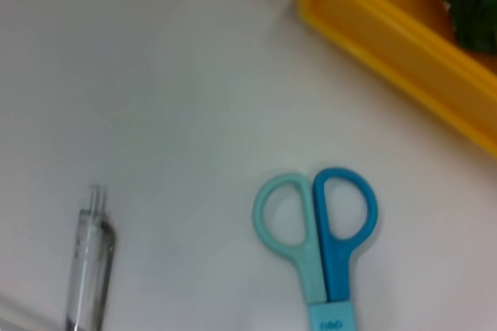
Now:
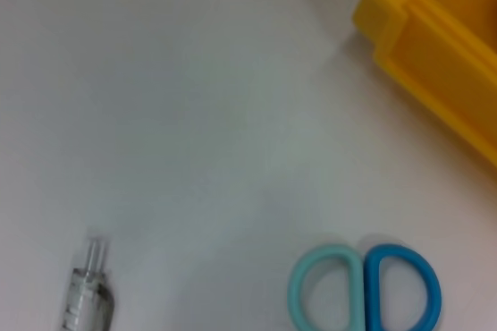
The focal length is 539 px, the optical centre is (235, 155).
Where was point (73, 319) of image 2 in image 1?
[84, 249]
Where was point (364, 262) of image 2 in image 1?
[312, 184]
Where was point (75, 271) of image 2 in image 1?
[82, 212]
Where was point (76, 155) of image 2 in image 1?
[73, 123]
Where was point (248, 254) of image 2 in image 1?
[220, 188]
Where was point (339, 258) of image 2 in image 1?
[292, 185]
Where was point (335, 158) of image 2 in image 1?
[284, 105]
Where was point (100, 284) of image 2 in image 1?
[102, 221]
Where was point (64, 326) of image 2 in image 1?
[77, 255]
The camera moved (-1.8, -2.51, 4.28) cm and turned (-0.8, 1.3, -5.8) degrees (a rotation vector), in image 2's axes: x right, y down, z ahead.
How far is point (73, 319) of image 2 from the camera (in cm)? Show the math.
In image 1: (84, 249)
Lens distortion: small
Corrected for the turn = (84, 249) rotated by (0.8, -1.3, 5.8) degrees = (63, 225)
Disparity in y = 225 - 319 = -94 px
Pixels from centre = 225 - 155 = 70 px
Depth = (focal length × move down - pixels from centre × move ahead) / disparity = (539 × (-2.51) - 70 × 4.28) / (-94) = (-1352.89 - 299.6) / (-94) = -1652.49 / (-94) = 17.6 cm
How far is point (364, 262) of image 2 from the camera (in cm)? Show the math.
In image 1: (312, 184)
Lens distortion: small
Corrected for the turn = (312, 184) rotated by (0.8, -1.3, 5.8) degrees = (297, 183)
Disparity in y = 183 - 262 = -79 px
Pixels from centre = 183 - 155 = 28 px
Depth = (focal length × move down - pixels from centre × move ahead) / disparity = (539 × (-2.51) - 28 × 4.28) / (-79) = (-1352.89 - 119.84) / (-79) = -1472.73 / (-79) = 18.6 cm
